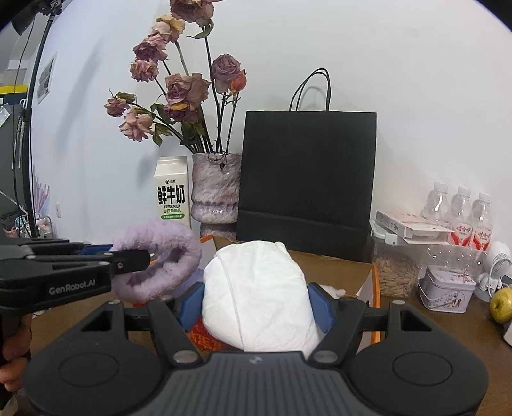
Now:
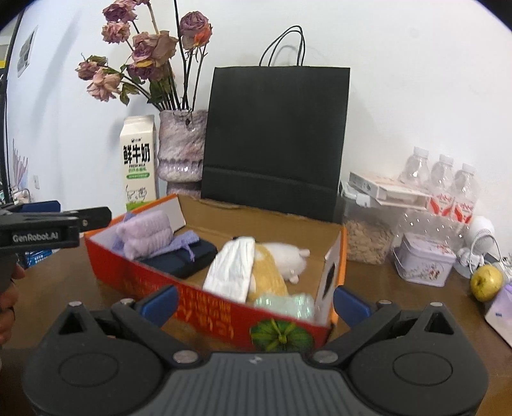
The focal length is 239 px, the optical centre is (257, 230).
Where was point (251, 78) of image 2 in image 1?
[283, 123]
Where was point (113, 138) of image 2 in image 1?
[141, 174]
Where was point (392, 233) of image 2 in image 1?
[417, 266]
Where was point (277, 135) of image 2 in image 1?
[310, 180]
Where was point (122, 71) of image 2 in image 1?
[152, 111]
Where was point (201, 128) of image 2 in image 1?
[235, 172]
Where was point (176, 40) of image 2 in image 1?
[208, 83]
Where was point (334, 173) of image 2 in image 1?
[365, 215]
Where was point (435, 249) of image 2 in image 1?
[456, 279]
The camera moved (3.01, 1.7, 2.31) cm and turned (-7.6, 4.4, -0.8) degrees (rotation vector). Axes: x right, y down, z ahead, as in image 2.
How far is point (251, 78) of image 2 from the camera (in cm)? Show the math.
Match in image 1: (283, 123)
Lens distortion: too large to triangulate
Depth by eye ≈ 34.8 cm
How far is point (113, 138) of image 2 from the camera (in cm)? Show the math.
Match in image 1: (141, 174)
Lens distortion: too large to triangulate
Depth by eye ≈ 62.6 cm
